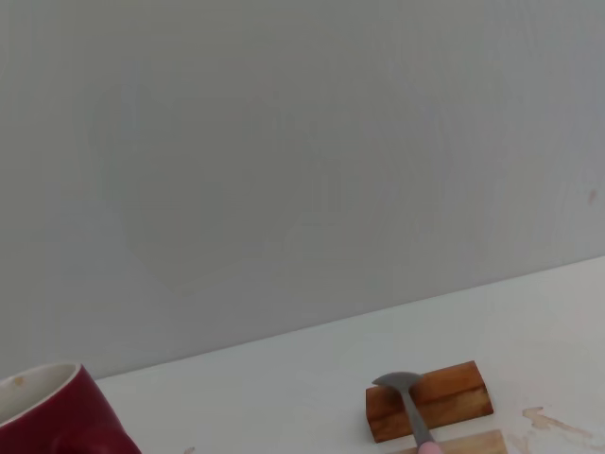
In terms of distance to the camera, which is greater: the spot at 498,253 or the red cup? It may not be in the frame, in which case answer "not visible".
the spot at 498,253

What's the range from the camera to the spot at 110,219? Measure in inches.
19.1 inches

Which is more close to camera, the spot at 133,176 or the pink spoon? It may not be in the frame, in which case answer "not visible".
the pink spoon

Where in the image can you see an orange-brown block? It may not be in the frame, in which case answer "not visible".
454,392

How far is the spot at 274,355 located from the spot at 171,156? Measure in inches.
7.1 inches

